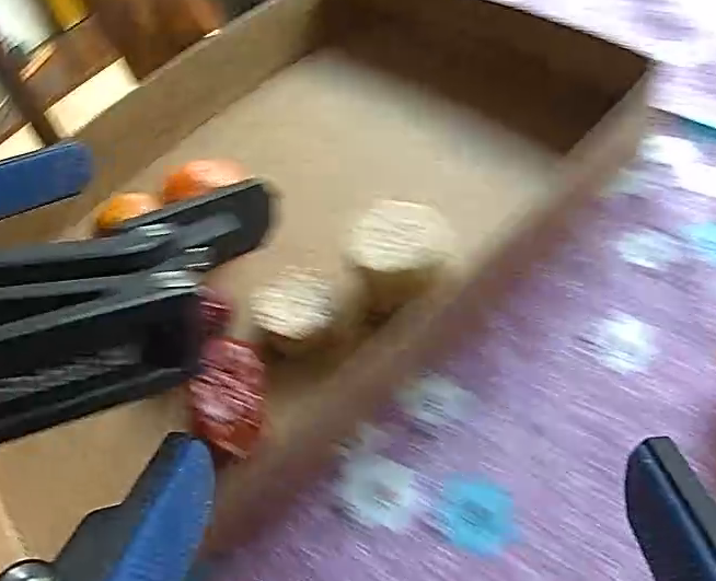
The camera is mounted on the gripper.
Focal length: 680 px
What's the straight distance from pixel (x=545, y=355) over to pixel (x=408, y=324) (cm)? 5 centimetres
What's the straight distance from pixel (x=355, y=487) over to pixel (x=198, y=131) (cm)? 22 centimetres
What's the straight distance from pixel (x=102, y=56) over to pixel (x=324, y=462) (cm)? 172 centimetres
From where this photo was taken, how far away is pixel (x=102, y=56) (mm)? 1633 millimetres
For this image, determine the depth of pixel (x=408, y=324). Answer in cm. 19 centimetres
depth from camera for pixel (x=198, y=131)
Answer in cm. 34 centimetres
